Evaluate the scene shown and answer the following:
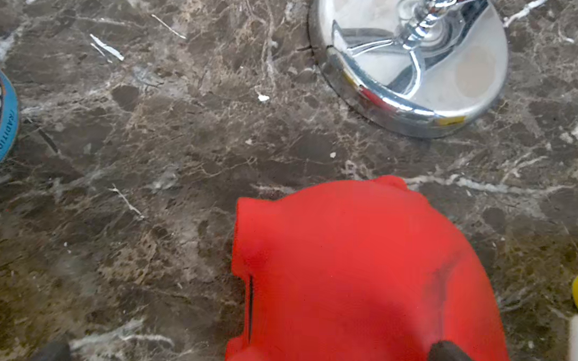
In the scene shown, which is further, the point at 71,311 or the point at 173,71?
the point at 173,71

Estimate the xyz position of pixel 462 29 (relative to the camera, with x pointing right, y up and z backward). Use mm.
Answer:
(120, 101, -264)

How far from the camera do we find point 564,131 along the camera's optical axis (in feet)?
0.963

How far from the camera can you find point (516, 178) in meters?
0.268

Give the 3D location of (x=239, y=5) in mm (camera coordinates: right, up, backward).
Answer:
(-36, 117, -246)

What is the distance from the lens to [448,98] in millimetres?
247

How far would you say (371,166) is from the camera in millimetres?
240

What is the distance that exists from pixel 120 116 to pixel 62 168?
42mm

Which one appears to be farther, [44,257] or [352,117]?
[352,117]

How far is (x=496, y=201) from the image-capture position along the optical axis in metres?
0.258

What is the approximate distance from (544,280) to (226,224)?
205mm

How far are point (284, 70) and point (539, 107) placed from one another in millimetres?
200

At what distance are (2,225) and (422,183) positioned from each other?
247 mm

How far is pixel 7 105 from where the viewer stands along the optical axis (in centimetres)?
16.9

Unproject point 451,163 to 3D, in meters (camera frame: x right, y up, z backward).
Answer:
(0.108, 0.012, -0.257)

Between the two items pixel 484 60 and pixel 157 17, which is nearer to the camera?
pixel 157 17

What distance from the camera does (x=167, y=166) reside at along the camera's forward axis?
202mm

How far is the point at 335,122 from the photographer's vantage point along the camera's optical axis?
241 mm

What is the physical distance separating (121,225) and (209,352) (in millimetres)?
78

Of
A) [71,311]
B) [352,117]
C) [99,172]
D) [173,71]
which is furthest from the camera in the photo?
[352,117]

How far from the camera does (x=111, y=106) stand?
20.1 centimetres

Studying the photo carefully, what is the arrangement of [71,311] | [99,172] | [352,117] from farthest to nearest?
[352,117] → [99,172] → [71,311]

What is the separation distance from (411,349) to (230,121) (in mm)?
154
